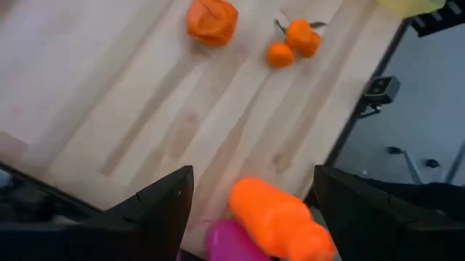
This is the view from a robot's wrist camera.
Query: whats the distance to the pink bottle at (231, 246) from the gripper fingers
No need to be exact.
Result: Around 9 inches.
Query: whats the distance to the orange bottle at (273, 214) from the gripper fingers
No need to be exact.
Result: Around 7 inches.
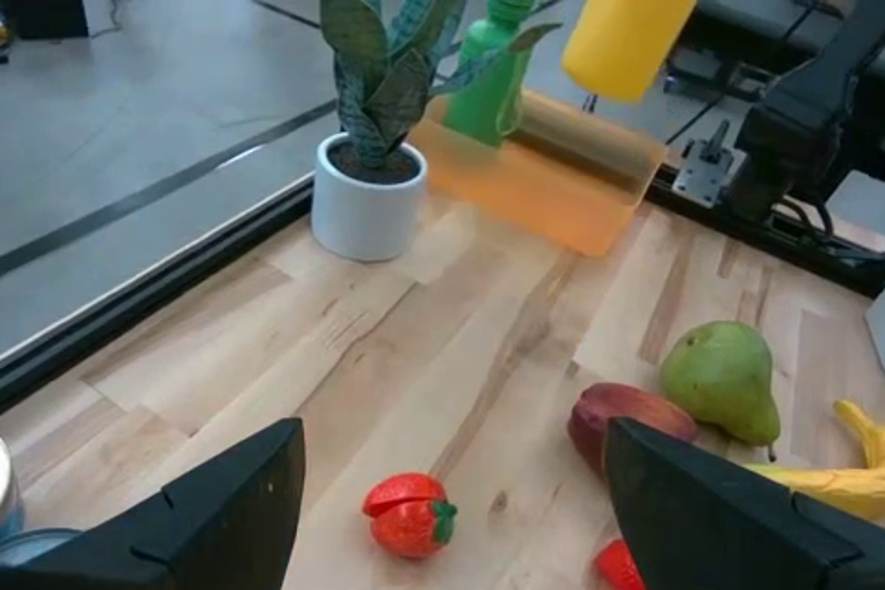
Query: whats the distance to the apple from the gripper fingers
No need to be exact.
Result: Around 12 inches.
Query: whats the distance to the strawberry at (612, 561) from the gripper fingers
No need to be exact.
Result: Around 11 inches.
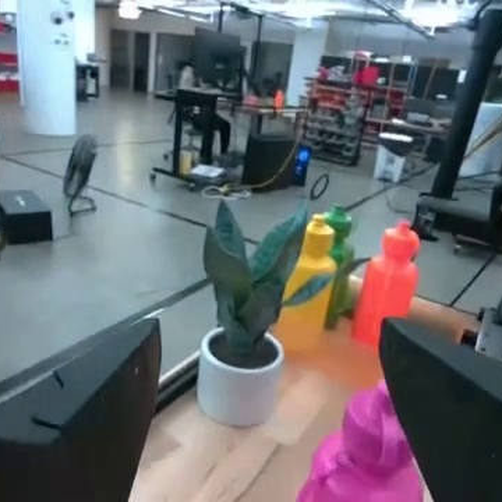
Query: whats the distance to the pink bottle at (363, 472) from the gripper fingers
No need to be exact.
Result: Around 8 inches.
